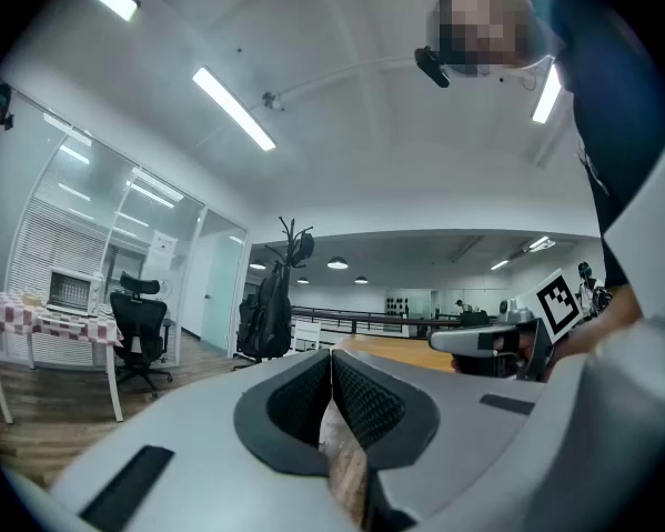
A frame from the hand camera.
Prompt: How much distance lies between point 440,178 and point 259,153, point to point?
1: 1.62 m
2: 10.16 m
3: 2.99 m
4: 5.51 m
Response: 3

Prompt: Please estimate how far point 424,150 lies from point 323,213.
1: 2.99 m
2: 2.09 m
3: 4.27 m
4: 6.10 m
Response: 2

Prompt: What distance is there between point 344,114 and point 290,176?
1: 1.50 m
2: 0.71 m
Response: 1

Prompt: Who is nearer to the camera, point 290,176 or point 259,153?
1: point 290,176
2: point 259,153
Response: 2

Prompt: hey which is further back, point 424,150 or point 344,114
1: point 424,150
2: point 344,114
Response: 1

Prompt: Tell me the distance from the viewpoint to point 323,213.
1: 4.00 m
2: 5.83 m
3: 2.74 m
Response: 3

